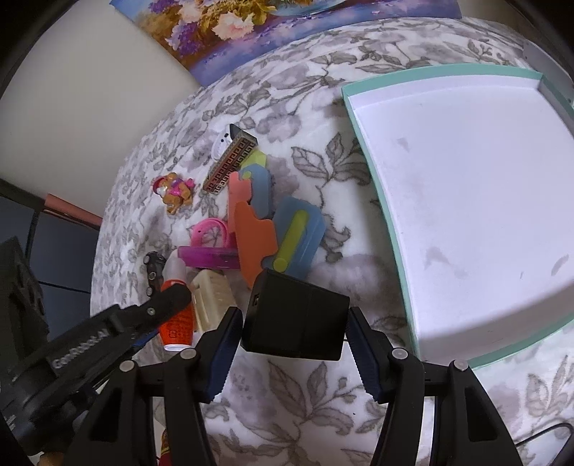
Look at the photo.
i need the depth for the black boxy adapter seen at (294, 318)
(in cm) 9.5 cm
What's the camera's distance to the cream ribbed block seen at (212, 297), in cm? 16.1 cm
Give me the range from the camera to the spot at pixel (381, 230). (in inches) 5.8 in
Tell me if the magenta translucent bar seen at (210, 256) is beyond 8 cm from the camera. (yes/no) yes
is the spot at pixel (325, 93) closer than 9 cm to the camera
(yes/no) no
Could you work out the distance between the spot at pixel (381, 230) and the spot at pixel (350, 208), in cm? 3.0 cm
